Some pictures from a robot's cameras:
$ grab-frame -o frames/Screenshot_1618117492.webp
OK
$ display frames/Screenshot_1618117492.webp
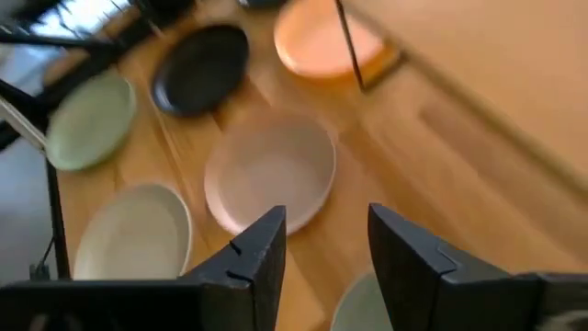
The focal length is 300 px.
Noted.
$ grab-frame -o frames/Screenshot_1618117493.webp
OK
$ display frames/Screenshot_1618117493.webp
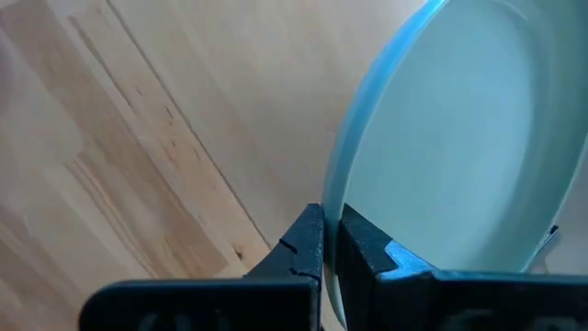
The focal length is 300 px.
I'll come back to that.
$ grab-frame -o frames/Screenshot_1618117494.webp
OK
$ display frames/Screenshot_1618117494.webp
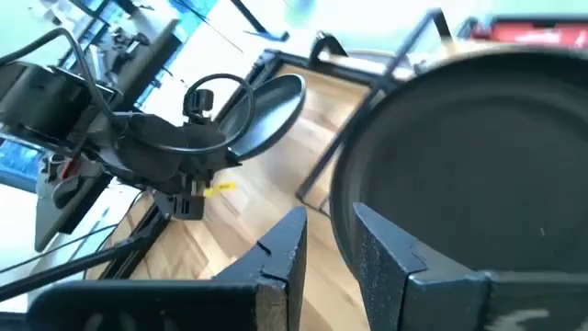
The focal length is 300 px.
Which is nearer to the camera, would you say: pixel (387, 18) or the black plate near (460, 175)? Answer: the black plate near (460, 175)
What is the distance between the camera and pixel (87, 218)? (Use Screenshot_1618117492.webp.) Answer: 48.9 centimeters
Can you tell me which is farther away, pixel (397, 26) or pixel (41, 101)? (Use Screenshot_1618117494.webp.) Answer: pixel (397, 26)
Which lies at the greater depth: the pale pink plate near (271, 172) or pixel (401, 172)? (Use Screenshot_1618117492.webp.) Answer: the pale pink plate near (271, 172)
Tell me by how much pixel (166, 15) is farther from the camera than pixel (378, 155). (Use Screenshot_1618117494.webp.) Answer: 61.8 centimeters
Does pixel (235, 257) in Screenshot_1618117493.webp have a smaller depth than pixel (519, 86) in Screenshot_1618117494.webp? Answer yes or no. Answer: no
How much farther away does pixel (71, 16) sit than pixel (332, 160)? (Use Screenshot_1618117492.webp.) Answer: 38.7 centimeters
